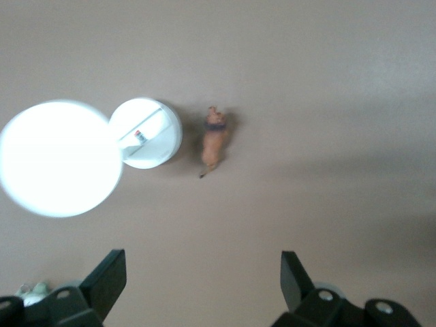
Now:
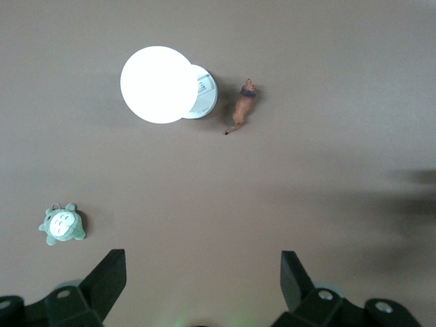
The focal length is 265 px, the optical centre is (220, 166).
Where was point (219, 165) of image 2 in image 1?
[201, 216]
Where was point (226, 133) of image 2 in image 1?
[201, 176]
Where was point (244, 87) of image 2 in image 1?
[206, 119]
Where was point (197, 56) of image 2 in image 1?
[144, 85]
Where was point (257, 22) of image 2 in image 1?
[213, 25]
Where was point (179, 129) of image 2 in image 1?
[143, 180]
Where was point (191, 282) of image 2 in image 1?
out of view
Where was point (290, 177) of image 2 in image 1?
[296, 218]
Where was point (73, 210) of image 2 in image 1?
[43, 292]
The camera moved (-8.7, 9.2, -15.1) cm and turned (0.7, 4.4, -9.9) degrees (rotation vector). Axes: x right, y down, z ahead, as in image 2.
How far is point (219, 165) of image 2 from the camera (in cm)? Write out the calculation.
In image 1: (201, 216)
Lens distortion: small
Corrected for the turn = (201, 216) rotated by (-0.7, -4.4, 9.9) degrees = (172, 214)
Parallax in y = 214 − 165 = 49 px
Pixels from centre = 214 − 166 = 48 px
Depth = (focal length × move down − pixels from centre × move ahead) ÷ parallax = (265 × 9.2 − 48 × (-15.1)) ÷ 49 = (2438 − (-724.8)) ÷ 49 = 3162.8 ÷ 49 = 64.5 cm
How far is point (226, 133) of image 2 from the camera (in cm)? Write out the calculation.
In image 1: (201, 176)
Lens distortion: small
Corrected for the turn = (201, 176) rotated by (-0.7, -4.4, 9.9) degrees = (179, 174)
Parallax in x = 179 − 226 = -47 px
Pixels from centre = 179 − 220 = -41 px
Depth = (focal length × move right − pixels from centre × move ahead) ÷ parallax = (265 × (-8.7) − (-41) × (-15.1)) ÷ (-47) = (-2305.5 − 619.1) ÷ (-47) = -2924.6 ÷ (-47) = 62.2 cm
